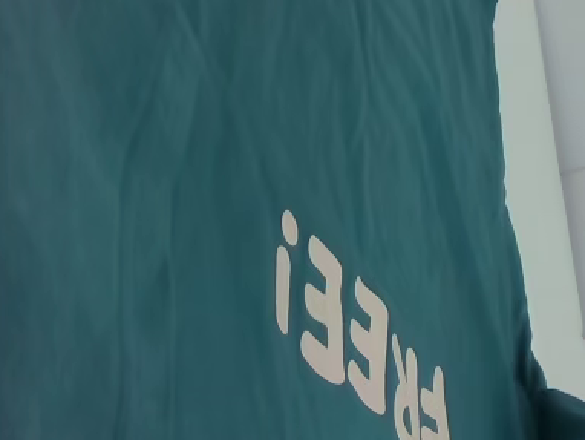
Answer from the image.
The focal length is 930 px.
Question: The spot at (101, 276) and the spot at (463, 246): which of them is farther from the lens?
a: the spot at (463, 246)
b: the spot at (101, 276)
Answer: a

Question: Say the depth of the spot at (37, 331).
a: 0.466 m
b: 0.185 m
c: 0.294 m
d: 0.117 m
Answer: b

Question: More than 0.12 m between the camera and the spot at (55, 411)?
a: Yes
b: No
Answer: a

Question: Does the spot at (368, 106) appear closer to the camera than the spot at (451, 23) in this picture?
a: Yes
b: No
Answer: a

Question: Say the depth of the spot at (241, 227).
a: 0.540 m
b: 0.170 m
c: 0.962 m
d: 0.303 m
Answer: d

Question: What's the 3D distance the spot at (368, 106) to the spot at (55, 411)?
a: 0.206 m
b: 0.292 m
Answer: b

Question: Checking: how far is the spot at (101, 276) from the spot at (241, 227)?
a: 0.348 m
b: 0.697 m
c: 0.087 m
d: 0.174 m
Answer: c

